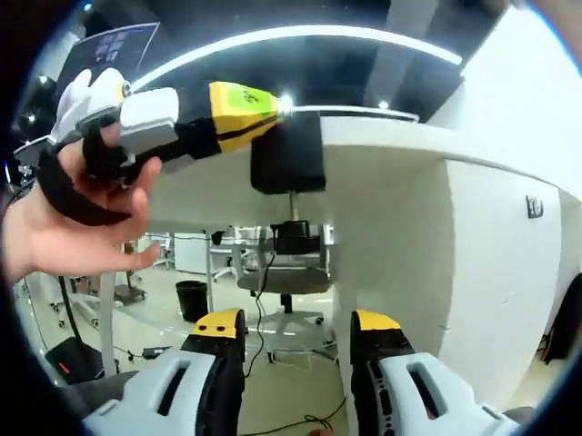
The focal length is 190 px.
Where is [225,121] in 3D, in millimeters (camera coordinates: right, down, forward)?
(-40, -52, 87)

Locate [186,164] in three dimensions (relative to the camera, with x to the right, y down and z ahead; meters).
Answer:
(-0.084, -0.040, 0.121)

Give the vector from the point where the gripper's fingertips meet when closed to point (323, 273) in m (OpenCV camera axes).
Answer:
(0.125, 0.265, 0.953)

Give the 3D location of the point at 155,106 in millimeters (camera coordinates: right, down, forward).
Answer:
(-71, -55, 61)

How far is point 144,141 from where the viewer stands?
69 mm

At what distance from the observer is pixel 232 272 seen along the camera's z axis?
216.4 cm

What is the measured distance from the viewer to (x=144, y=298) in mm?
1238

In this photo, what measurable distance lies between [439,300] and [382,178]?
137 millimetres

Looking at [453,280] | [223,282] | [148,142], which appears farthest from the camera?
[223,282]

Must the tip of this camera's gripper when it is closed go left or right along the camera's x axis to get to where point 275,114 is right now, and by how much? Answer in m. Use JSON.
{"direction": "left", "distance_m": 0.027}

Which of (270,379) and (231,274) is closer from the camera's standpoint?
(270,379)

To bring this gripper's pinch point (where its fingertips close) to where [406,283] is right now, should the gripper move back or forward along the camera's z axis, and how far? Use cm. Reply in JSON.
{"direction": "forward", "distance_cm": 6.5}

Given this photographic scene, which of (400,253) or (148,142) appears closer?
(148,142)

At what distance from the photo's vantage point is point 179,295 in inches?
42.84

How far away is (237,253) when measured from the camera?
100.2 cm

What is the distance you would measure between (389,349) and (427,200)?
145 mm

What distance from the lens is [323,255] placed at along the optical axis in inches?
47.66

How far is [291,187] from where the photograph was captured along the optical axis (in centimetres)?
12.9

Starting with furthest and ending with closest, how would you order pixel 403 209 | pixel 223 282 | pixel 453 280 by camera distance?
pixel 223 282, pixel 403 209, pixel 453 280

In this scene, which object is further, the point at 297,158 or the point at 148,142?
the point at 297,158

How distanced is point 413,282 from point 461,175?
12.4 cm

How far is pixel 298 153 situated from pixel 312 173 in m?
0.02

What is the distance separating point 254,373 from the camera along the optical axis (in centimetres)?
66.0

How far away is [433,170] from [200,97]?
0.19m

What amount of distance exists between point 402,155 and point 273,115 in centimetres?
10.3

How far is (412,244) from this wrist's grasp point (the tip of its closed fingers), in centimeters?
12.9

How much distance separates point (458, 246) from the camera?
0.11 meters
